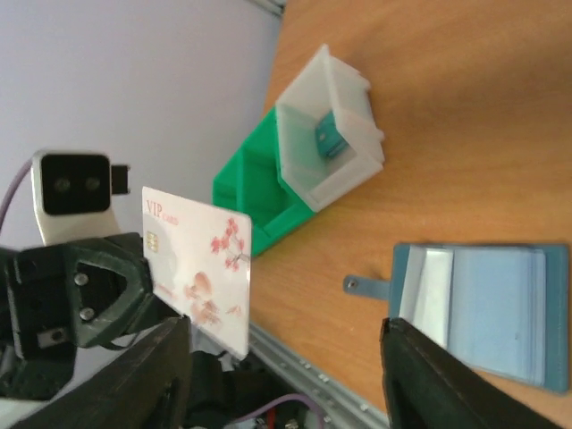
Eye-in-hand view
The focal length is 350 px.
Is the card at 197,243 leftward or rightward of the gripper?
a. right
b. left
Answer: b
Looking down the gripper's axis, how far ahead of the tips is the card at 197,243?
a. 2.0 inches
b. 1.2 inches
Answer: a
